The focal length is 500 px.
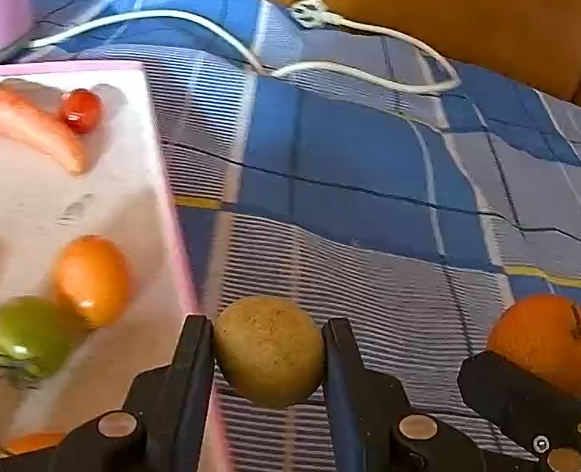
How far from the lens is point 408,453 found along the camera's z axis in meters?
0.076

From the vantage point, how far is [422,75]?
0.447 meters

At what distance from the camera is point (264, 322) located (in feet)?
0.372

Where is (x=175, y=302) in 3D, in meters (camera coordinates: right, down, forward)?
(-0.051, 0.030, 0.215)

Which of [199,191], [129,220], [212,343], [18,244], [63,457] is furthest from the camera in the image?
[199,191]

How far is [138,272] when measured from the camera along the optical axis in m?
0.222

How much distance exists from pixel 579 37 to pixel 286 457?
1.946 feet

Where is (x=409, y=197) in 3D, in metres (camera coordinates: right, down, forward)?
(0.079, -0.025, 0.322)

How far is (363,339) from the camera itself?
23.0 centimetres

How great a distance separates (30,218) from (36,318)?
0.286 ft

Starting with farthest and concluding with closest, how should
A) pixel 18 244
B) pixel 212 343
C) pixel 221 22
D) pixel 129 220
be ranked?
pixel 221 22
pixel 129 220
pixel 18 244
pixel 212 343

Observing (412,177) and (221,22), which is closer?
(412,177)

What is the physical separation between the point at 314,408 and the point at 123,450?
0.436 ft

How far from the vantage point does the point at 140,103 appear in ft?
0.977

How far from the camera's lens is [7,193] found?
0.768ft

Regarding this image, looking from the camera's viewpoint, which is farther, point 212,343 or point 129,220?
point 129,220

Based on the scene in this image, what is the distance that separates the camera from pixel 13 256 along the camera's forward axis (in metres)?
0.208

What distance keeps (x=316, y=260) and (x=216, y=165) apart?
88mm

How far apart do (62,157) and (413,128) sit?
25.8cm

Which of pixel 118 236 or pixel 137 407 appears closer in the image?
pixel 137 407

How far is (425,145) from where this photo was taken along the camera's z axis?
364 millimetres

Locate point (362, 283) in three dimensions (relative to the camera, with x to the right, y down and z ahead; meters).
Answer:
(0.038, 0.025, 0.259)

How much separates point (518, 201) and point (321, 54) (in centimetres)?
22.0
